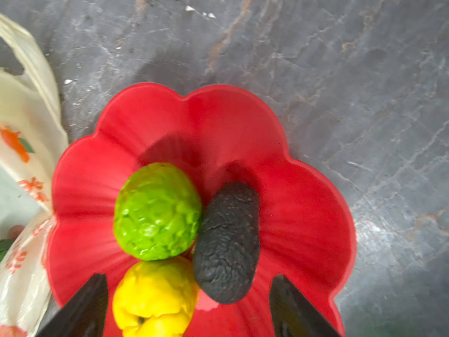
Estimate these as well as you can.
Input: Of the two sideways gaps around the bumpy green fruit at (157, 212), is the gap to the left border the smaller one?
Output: Yes.
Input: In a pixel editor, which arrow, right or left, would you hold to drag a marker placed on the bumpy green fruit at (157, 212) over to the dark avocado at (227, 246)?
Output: Right.
